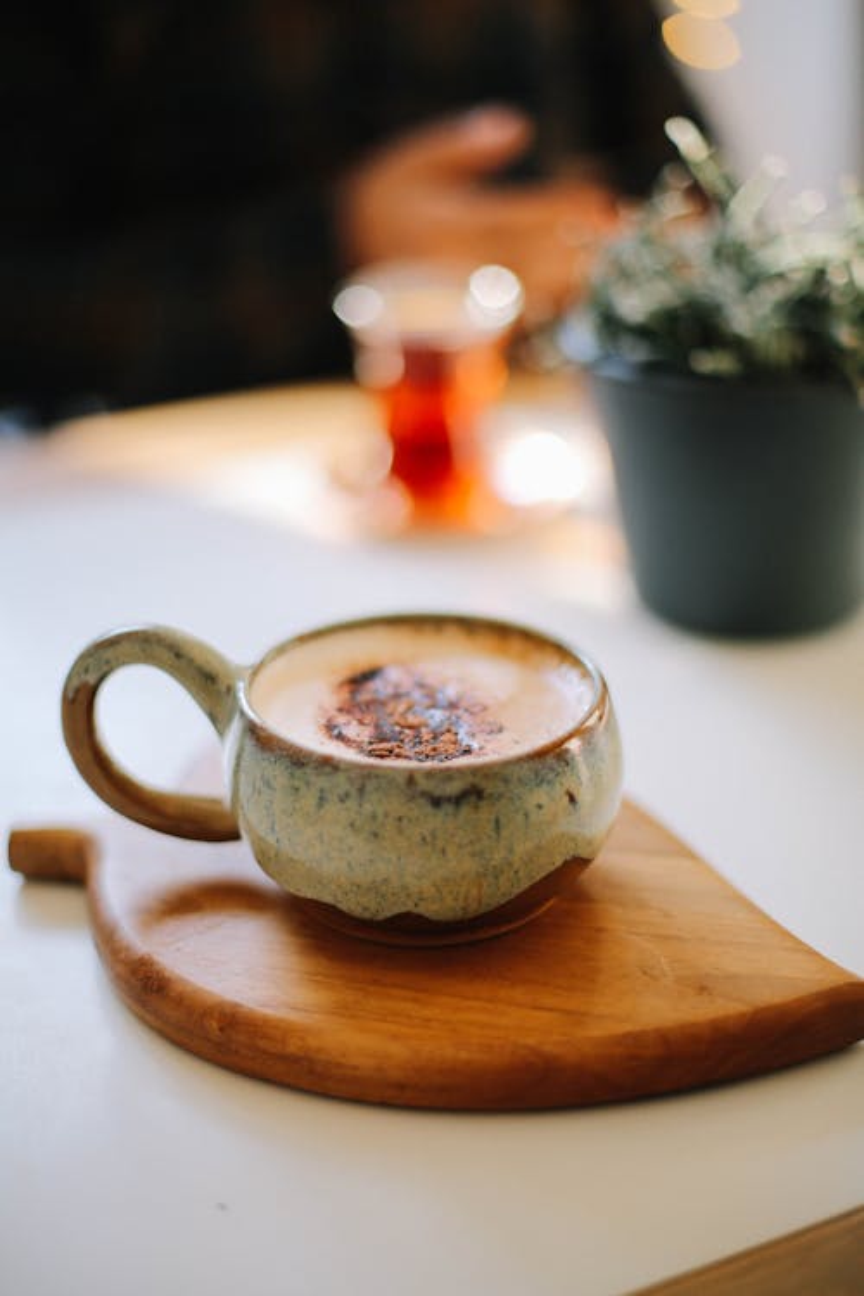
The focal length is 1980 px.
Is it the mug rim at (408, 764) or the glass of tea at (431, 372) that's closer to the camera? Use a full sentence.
Looking at the mug rim at (408, 764) and the glass of tea at (431, 372), what sits nearer the lens is the mug rim.
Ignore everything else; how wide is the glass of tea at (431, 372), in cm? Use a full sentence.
From the image, the width of the glass of tea at (431, 372) is estimated at 6.1 centimetres.
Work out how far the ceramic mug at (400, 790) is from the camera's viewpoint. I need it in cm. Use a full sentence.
The z-distance from the camera to the ceramic mug at (400, 790) is 45.2 centimetres.
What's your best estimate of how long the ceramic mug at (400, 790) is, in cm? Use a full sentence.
The span of the ceramic mug at (400, 790) along its longest direction is 13.4 centimetres.
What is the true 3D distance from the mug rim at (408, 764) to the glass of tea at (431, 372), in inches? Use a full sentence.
The distance from the mug rim at (408, 764) to the glass of tea at (431, 372) is 14.9 inches.
